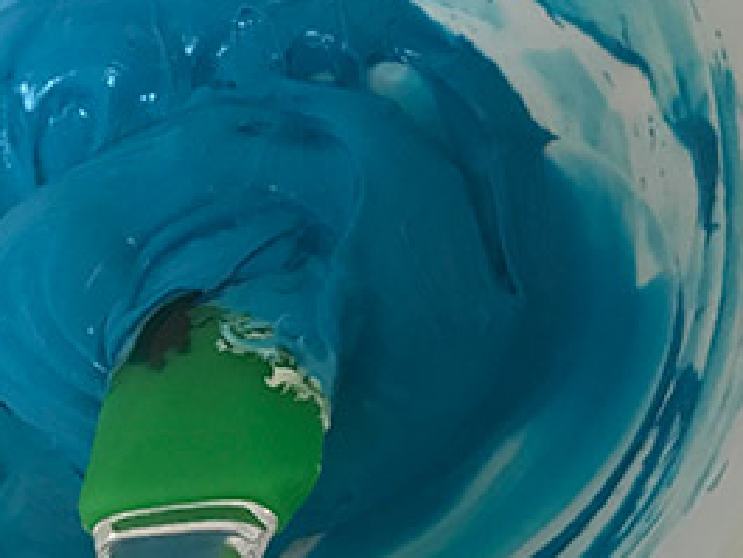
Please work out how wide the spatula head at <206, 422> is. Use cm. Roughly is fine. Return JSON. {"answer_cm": 4}
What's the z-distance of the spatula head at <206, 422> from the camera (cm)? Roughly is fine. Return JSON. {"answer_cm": 37}
